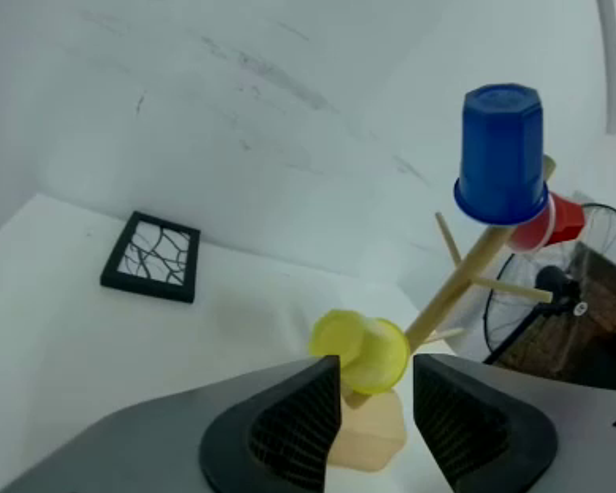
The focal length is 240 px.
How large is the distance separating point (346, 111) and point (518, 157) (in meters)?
0.327

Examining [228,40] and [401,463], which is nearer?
[401,463]

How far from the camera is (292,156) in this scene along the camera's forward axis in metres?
0.387

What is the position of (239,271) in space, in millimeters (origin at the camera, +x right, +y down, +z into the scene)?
(-113, 42, 405)

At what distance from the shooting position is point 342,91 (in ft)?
1.131

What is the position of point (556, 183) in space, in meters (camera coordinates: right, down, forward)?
(1.128, -0.303, 0.708)

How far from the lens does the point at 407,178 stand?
0.474m

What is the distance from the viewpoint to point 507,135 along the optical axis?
0.091m

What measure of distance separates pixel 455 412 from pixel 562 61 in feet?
3.368

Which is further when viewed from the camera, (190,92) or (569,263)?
(569,263)

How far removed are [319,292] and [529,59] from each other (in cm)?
80.5

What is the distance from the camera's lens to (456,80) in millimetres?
364

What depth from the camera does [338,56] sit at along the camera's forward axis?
12.22 inches

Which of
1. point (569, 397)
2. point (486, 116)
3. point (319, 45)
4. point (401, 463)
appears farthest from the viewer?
point (319, 45)

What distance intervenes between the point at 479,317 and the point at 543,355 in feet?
1.358

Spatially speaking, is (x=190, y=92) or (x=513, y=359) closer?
(x=190, y=92)

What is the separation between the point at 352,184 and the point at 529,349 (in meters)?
1.077

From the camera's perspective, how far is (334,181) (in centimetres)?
43.3

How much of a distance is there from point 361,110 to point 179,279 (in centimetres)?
38.0

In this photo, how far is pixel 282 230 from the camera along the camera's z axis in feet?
1.508

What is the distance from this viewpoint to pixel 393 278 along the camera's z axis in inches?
25.57

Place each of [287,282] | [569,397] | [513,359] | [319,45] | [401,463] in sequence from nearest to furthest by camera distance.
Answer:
[569,397] < [401,463] < [319,45] < [287,282] < [513,359]

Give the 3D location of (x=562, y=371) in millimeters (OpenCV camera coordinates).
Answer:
(1050, 574, 588)
